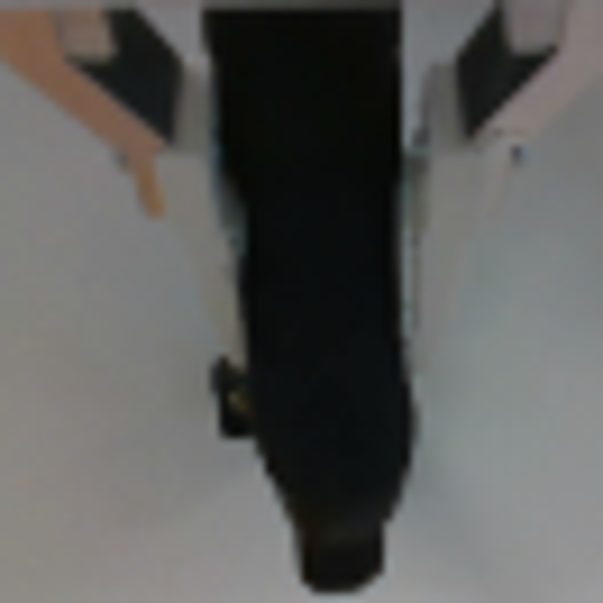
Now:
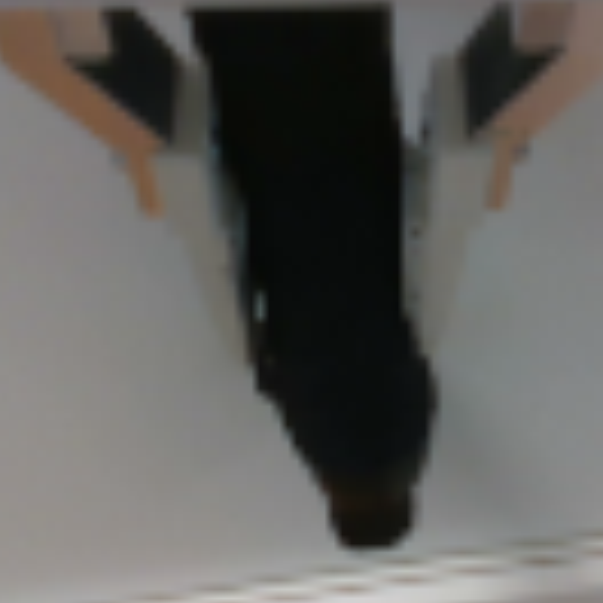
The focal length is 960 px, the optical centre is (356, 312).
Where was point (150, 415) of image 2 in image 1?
out of view
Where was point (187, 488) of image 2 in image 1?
out of view
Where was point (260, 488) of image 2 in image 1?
out of view
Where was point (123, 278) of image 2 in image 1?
out of view
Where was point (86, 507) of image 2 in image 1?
out of view
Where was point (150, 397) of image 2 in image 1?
out of view
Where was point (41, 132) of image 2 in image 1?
out of view
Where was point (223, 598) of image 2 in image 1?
out of view
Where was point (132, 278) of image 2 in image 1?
out of view
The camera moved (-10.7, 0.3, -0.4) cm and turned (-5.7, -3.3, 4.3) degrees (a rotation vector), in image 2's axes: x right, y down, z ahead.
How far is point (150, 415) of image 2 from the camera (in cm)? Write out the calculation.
In image 1: out of view, so can't triangulate
Estimated depth ≈ 26.6 cm
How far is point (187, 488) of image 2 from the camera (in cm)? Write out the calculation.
In image 1: out of view, so can't triangulate
Estimated depth ≈ 28.4 cm
